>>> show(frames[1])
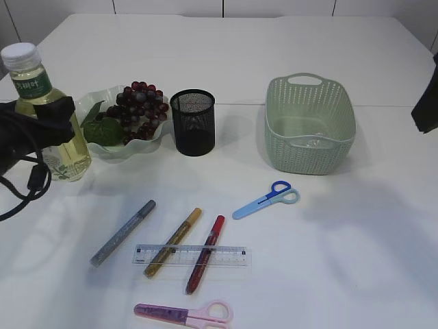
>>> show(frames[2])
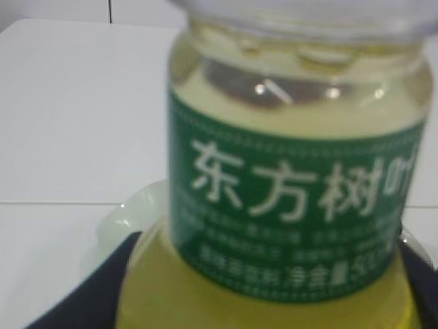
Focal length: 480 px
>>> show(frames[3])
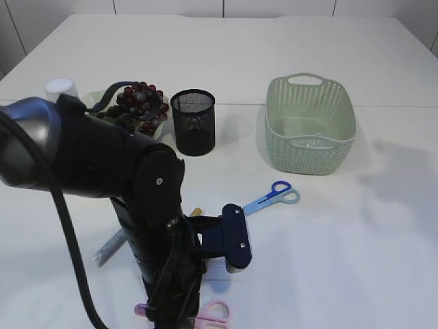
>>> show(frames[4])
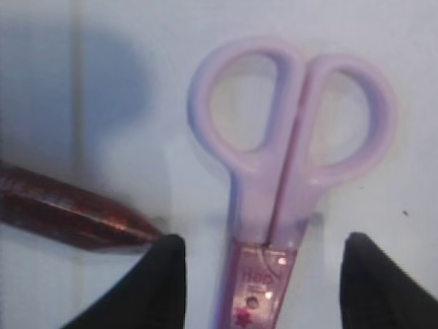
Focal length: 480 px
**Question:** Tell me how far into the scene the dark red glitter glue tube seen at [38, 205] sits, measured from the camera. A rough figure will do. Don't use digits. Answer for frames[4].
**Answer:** twelve centimetres

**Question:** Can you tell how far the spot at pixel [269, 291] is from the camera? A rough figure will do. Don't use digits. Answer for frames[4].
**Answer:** thirteen centimetres

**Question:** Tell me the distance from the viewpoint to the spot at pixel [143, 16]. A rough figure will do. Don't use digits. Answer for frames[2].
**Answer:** ninety-three centimetres

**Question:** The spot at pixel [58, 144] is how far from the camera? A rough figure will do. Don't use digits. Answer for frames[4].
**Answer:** thirteen centimetres

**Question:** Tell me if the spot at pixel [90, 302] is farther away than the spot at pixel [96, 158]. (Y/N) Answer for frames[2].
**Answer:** N

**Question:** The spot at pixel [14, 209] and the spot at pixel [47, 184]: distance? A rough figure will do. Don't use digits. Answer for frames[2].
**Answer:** four centimetres

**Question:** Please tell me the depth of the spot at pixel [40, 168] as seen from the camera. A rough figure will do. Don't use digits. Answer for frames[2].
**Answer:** fifty centimetres

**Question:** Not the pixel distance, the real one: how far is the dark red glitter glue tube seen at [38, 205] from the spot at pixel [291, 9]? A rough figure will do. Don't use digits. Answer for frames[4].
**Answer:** eight centimetres

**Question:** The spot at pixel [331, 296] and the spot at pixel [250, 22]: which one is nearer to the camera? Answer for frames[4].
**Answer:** the spot at pixel [250, 22]

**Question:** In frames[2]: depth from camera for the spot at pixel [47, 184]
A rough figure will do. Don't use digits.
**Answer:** forty-seven centimetres

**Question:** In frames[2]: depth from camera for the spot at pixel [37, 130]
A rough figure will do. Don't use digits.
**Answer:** fifty-six centimetres

